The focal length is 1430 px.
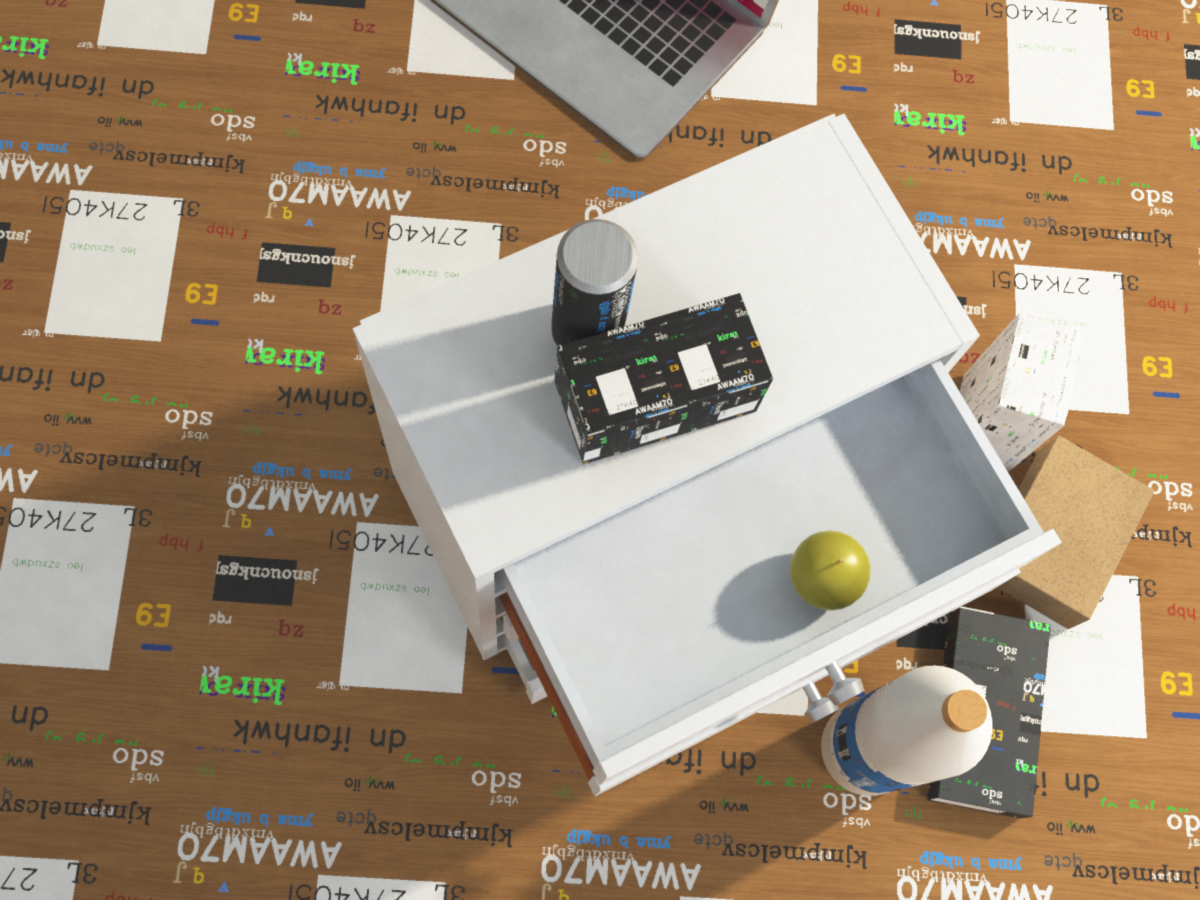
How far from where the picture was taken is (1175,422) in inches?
57.99

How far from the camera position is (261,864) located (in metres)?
1.293

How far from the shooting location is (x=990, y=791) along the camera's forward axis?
51.85 inches

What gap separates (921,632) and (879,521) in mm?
315

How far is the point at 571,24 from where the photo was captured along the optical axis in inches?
61.09

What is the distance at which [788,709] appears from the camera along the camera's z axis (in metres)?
1.363

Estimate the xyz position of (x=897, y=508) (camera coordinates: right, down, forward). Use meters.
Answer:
(0.233, 0.046, 1.122)

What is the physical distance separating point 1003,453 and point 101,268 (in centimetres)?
91.6

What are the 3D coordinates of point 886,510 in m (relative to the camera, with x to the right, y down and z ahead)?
(0.224, 0.047, 1.121)

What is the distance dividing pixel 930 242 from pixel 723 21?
33.1 cm

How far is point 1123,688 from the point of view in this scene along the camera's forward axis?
1389 mm

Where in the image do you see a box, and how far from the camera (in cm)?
[1084,526], 137.5 cm

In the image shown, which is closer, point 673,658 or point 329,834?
point 673,658

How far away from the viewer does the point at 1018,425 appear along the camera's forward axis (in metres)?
1.314

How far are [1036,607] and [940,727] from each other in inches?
14.25

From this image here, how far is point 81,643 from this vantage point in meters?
1.340

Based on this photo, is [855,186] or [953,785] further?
[953,785]
